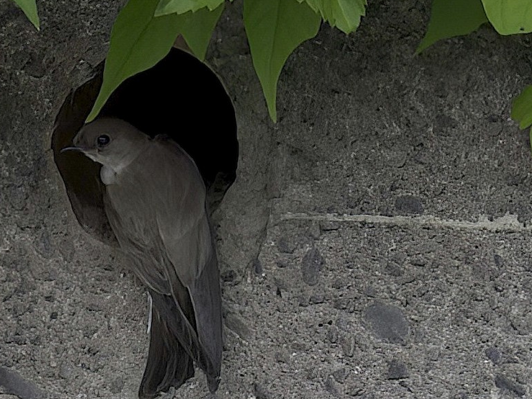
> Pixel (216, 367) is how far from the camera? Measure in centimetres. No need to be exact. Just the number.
63
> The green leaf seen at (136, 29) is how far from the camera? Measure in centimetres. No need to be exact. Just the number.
56
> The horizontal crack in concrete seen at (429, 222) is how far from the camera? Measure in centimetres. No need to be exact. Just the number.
63
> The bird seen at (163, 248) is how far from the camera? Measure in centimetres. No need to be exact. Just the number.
64
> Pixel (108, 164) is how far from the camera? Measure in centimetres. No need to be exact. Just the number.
67
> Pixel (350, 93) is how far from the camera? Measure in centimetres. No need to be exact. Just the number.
63
